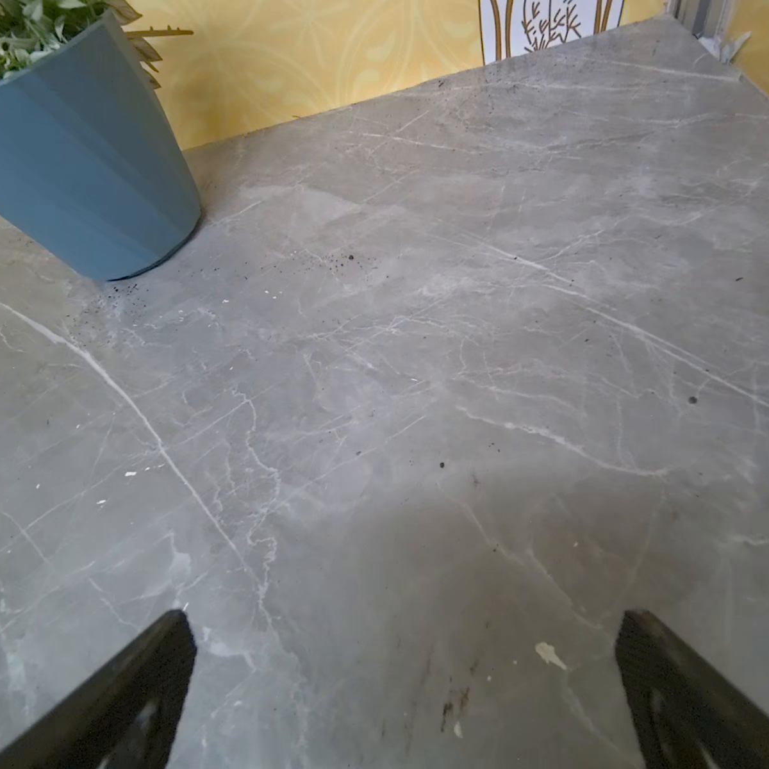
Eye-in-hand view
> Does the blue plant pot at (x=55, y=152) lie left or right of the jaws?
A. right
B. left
B
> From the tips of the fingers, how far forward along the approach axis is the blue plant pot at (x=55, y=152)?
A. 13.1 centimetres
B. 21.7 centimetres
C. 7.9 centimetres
B
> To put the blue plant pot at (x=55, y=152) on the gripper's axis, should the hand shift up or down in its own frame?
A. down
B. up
B
